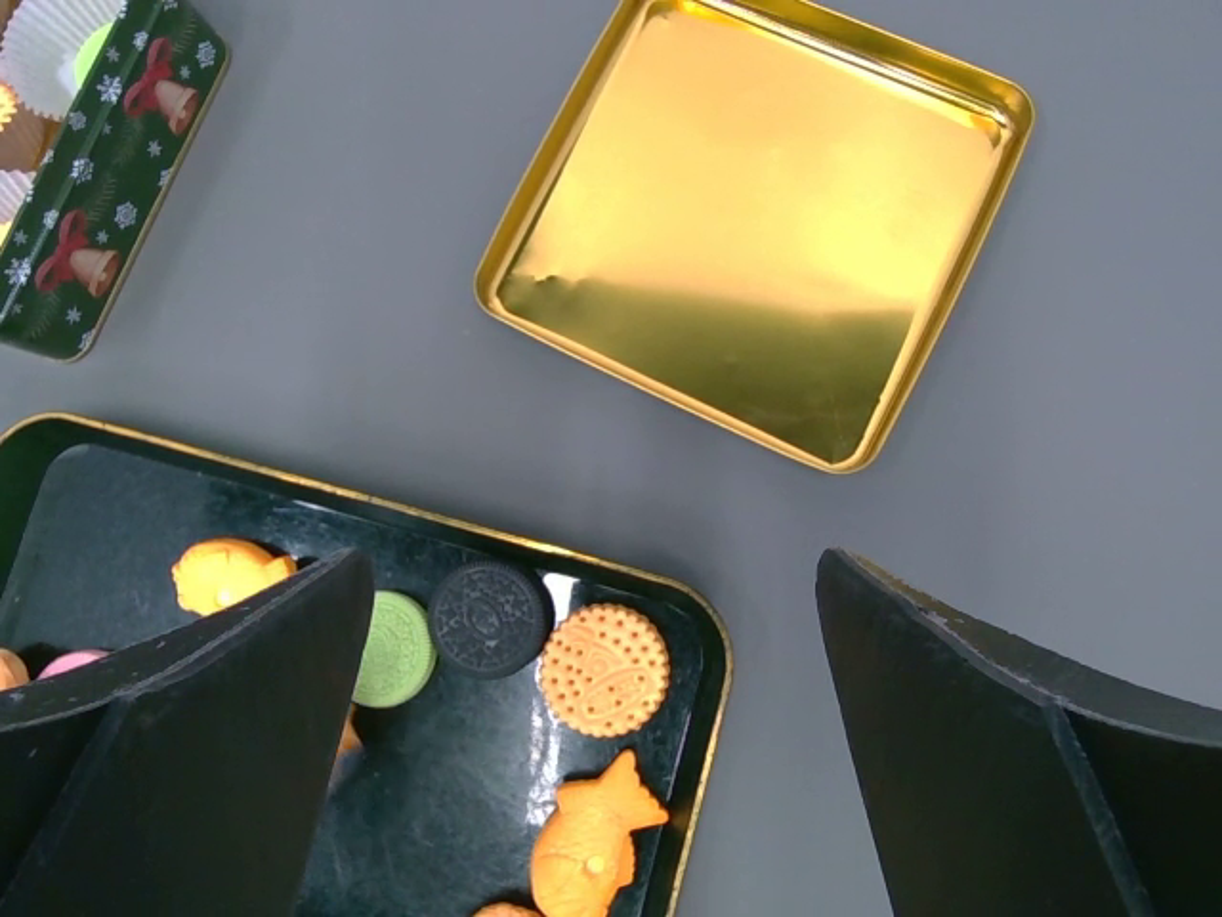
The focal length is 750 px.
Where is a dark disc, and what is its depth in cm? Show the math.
Location: (489, 610)
Edge pixels: (436, 592), (542, 645)
Size in the image = √((542 − 436)² + (645 − 592)²) = 119 px
Actual size ≈ 4.5 cm
Depth = focal length × actual size ÷ size in the image = 750 × 4.5 ÷ 119 = 28.4 cm
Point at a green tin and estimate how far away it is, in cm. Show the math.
Location: (104, 180)
Edge pixels: (48, 149), (160, 204)
Size in the image = √((160 − 48)² + (204 − 149)²) = 125 px
Actual size ≈ 5.1 cm
Depth = focal length × actual size ÷ size in the image = 750 × 5.1 ÷ 125 = 30.6 cm
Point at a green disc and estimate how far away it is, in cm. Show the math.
Location: (401, 658)
Edge pixels: (388, 705), (411, 600)
Size in the image = √((411 − 388)² + (705 − 600)²) = 107 px
Actual size ≈ 4.0 cm
Depth = focal length × actual size ÷ size in the image = 750 × 4.0 ÷ 107 = 28.0 cm
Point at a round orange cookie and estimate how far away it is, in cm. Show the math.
Location: (604, 673)
Edge pixels: (605, 604), (605, 736)
Size in the image = 736 − 604 = 132 px
Actual size ≈ 4.8 cm
Depth = focal length × actual size ÷ size in the image = 750 × 4.8 ÷ 132 = 27.3 cm
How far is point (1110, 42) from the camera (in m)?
0.300
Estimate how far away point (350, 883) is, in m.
0.285
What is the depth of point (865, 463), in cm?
28.2
